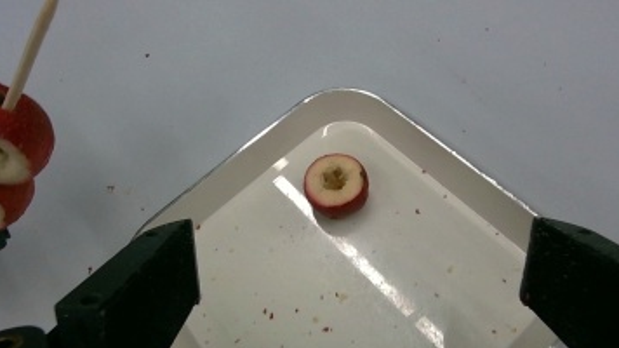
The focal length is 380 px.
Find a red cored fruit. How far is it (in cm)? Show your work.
Position in the image: (336, 178)
Endpoints: (336, 153), (336, 218)
Size in pixels = 218 - 153 = 65 px
Physical size ≈ 2.9 cm
Distance = focal length · physical size / size in pixels = 380 · 2.9 / 65 = 17.0 cm
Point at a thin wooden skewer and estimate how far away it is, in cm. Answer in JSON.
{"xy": [16, 91], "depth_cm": 10.9}
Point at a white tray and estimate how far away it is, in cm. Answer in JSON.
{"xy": [362, 319], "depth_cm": 15.7}
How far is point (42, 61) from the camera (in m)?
0.267
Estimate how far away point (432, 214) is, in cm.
17.2
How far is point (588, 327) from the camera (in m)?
0.074
